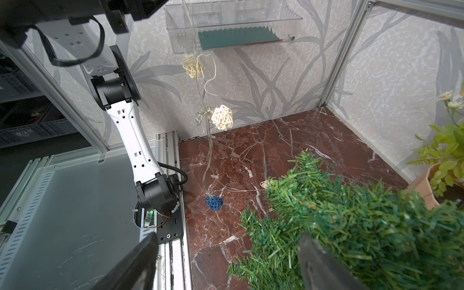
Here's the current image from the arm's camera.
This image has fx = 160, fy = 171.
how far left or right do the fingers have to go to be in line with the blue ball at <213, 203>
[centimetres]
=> Left by 4.5 centimetres
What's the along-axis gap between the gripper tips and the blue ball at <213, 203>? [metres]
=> Approximately 0.317 metres
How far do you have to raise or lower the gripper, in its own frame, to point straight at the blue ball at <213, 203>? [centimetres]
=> Down by 28.8 centimetres
